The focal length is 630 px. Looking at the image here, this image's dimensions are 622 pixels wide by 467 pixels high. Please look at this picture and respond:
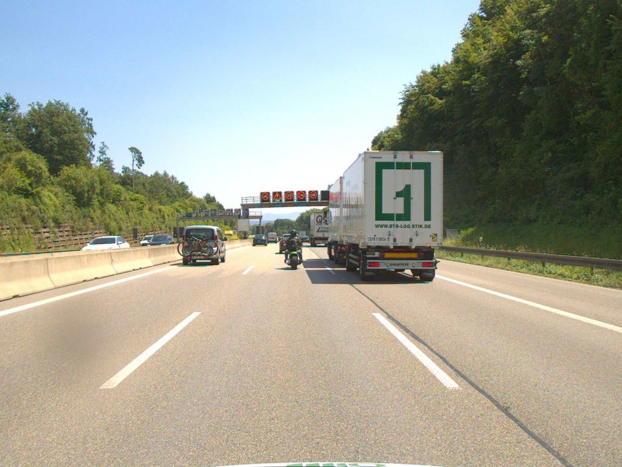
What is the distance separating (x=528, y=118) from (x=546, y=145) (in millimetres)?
6276

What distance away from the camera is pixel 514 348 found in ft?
28.2

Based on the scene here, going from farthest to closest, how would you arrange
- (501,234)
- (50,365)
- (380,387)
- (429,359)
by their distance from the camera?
1. (501,234)
2. (429,359)
3. (50,365)
4. (380,387)

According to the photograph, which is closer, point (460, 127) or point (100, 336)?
point (100, 336)

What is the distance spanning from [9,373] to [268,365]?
2.87 metres

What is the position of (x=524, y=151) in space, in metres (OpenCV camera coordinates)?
(16.11, -5.88, 47.60)

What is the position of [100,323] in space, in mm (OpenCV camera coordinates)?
(-3568, 1458, 10613)

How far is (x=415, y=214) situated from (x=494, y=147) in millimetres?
47620

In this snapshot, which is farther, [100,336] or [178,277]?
[178,277]

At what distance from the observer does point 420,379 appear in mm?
6677

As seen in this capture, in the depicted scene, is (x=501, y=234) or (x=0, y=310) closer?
(x=0, y=310)

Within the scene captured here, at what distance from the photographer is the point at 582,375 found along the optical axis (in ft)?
22.8

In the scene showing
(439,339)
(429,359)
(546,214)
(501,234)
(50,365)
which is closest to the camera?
(50,365)

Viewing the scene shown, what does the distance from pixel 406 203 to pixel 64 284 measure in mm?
10306

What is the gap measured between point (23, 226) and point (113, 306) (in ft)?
205

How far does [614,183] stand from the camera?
34.8m

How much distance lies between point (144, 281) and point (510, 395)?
15253 millimetres

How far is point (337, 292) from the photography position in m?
16.4

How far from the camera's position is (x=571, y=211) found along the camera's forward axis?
34.3m

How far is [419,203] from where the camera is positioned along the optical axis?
1952 centimetres

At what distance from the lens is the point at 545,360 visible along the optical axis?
7.80m

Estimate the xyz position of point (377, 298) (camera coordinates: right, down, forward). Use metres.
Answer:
(1.61, 1.49, 15.20)

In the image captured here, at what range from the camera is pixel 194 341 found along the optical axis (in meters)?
8.87
